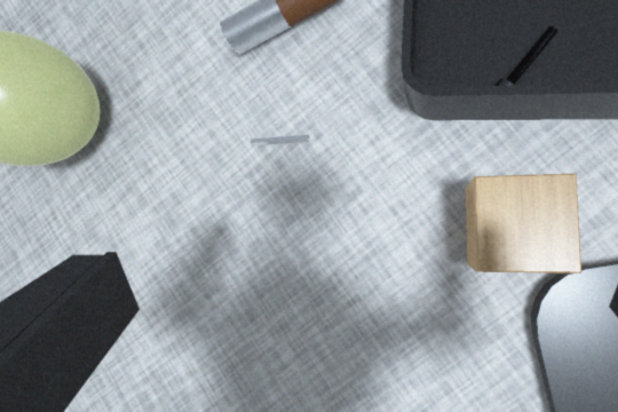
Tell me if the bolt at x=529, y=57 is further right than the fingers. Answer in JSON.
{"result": true}
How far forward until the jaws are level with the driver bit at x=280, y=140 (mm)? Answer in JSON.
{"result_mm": 129}
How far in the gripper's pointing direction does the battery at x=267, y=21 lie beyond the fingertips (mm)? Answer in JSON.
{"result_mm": 152}
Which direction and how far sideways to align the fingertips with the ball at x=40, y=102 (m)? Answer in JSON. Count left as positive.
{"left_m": 0.154}
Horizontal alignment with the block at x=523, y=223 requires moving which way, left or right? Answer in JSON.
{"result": "right"}
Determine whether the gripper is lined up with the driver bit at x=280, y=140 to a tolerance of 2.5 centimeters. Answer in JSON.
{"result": false}
